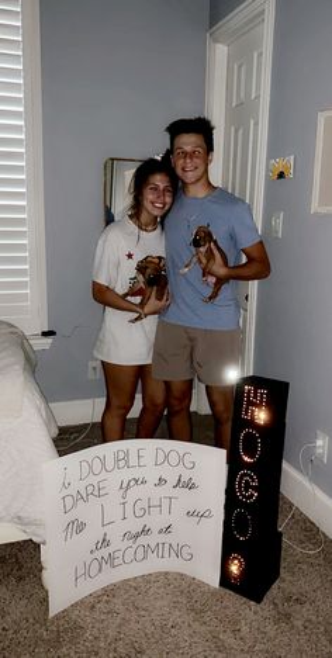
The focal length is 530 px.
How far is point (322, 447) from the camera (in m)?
2.174
